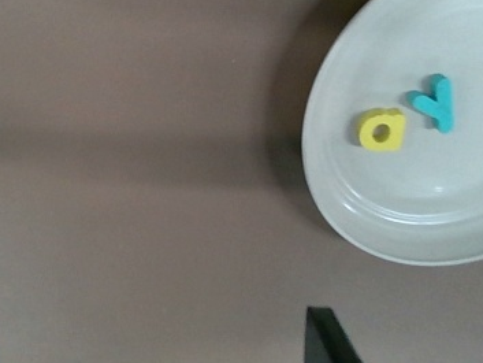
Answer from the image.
What's the horizontal offset of the yellow letter located at (382, 126) from the tool tip in this view, in inches?
4.9 right
Teleop check — nudging the hand 3 inches forward, would it still be short of the yellow letter located at (382, 126)?
yes
In image space from the wrist cam, does the gripper go up or down toward the yellow letter located at (382, 126)?
up
